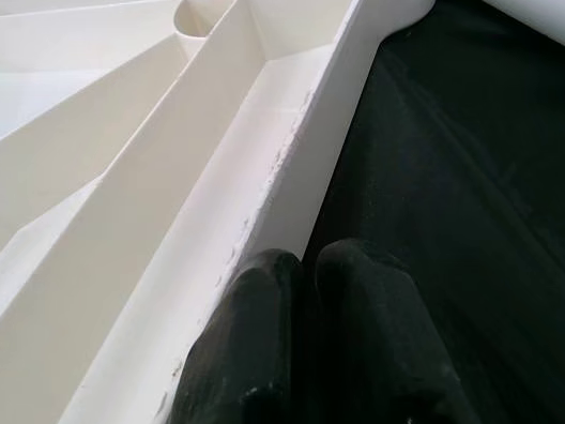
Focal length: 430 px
Is the spot at pixel (341, 221) located more distant from the camera compared to the spot at pixel (452, 269)?
A: Yes B: No
=> A
How long would a straight line from the spot at pixel (341, 221) to the spot at pixel (434, 346) be?
A: 0.039 meters B: 0.071 meters
=> B
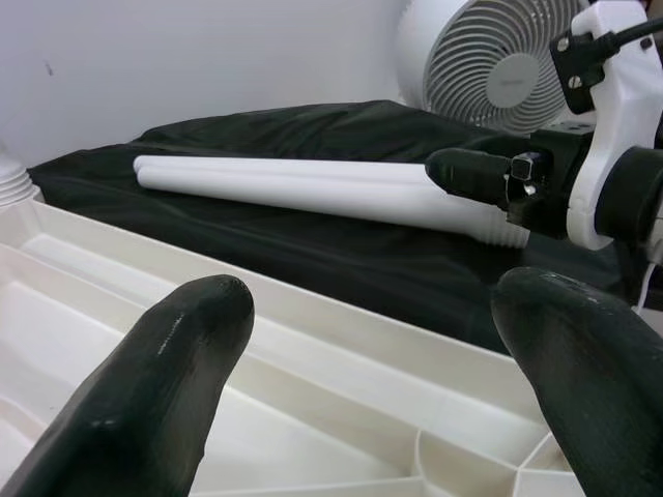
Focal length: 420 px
Is the spot at pixel (495, 474) located more distant from the camera compared to the spot at pixel (566, 198)?
A: No B: Yes
=> A
How long would a straight line from the spot at pixel (566, 198) to the spot at pixel (540, 147) be?
A: 0.059 meters B: 0.030 meters
=> B
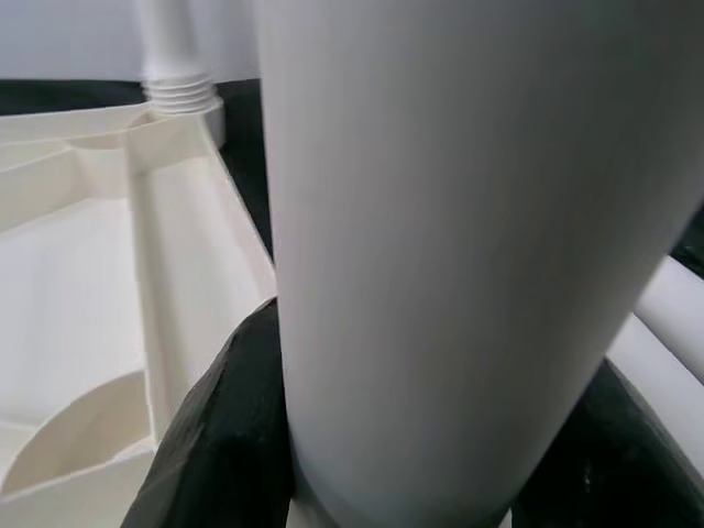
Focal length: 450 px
Is the spot at pixel (494, 224) located more distant from the camera compared to the spot at pixel (697, 399)?
A: Yes B: No
=> B
How long would a straight line from the spot at pixel (697, 399) to the spot at pixel (310, 475) be?
A: 0.211 meters B: 0.101 meters
=> B
